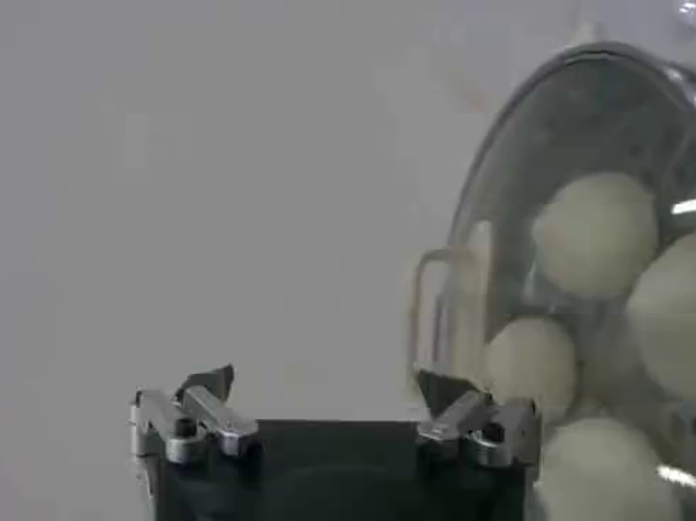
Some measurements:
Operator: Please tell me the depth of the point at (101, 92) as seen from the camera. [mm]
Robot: 559 millimetres from the camera.
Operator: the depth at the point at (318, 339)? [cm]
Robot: It's about 59.4 centimetres away.
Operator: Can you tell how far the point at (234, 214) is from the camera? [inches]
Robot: It's about 22.8 inches away.
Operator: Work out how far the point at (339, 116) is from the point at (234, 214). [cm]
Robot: I get 18.4 centimetres.
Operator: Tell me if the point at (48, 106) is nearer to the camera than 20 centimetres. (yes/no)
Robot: No.
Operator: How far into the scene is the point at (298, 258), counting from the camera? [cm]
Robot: Looks like 59.0 centimetres.
